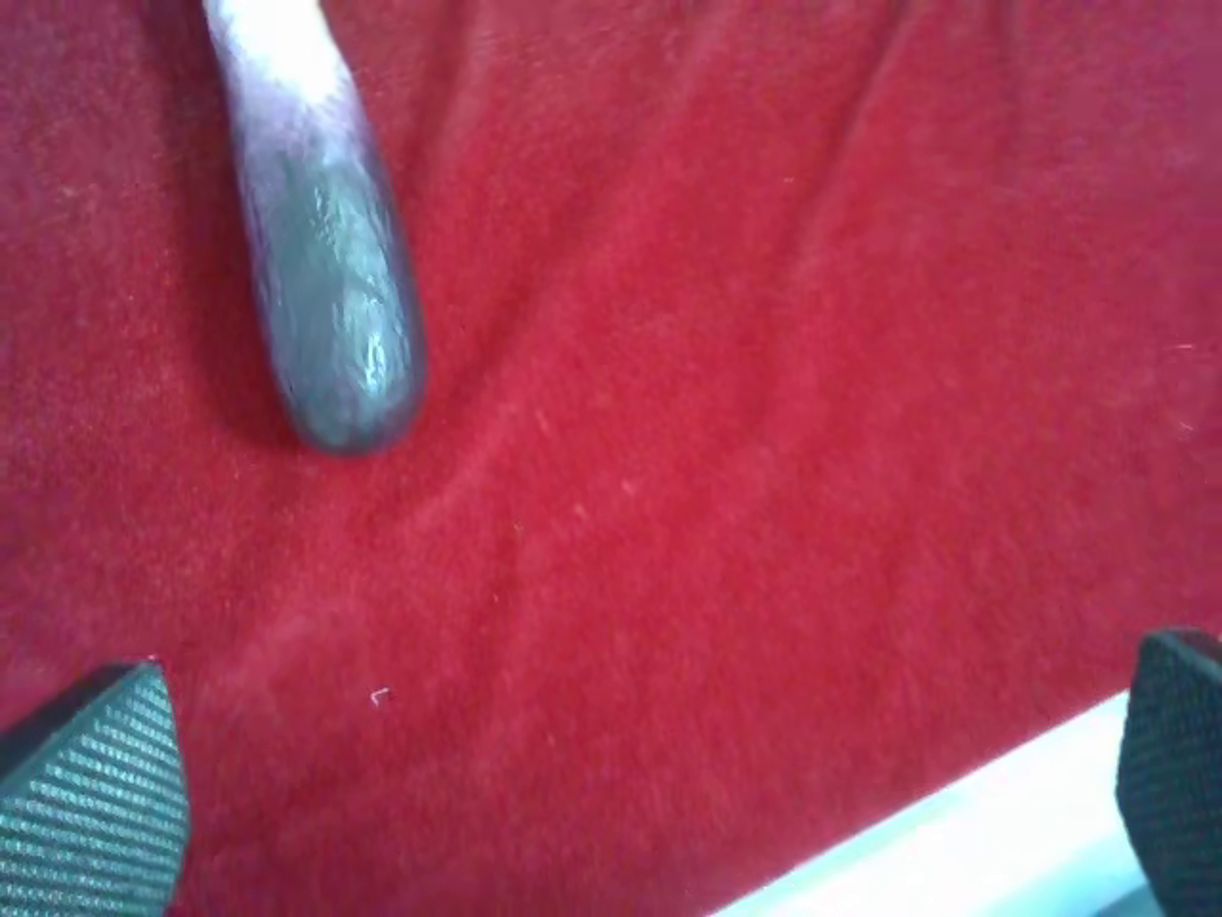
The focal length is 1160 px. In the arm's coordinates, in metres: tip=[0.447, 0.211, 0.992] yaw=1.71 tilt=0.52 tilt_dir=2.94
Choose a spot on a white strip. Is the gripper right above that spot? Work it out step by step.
White strip: at (955, 841)
Going straight down, the gripper lands at: (483, 613)
Offset right in the image: about 0.154 m
Offset up in the image: about -0.081 m
Image right, in the arm's axes = (cos(yaw), sin(yaw)) = (cos(1.71), sin(1.71)) = (-0.139, 0.990)
Image up, in the arm's axes = (-sin(yaw), cos(yaw)) = (-0.990, -0.139)
Move = offset right * image right + offset up * image up = 0.154 * (-0.139, 0.990) + (-0.081) * (-0.990, -0.139) = (0.059, 0.164) m
Goal = tip + move = (0.447, 0.211) + (0.059, 0.164) = (0.506, 0.375) m
Length of the move = sqrt(0.059^2 + 0.164^2) = 0.174 m
Lined up (within 0.02 m)? 0.174 >= 0.02, so no
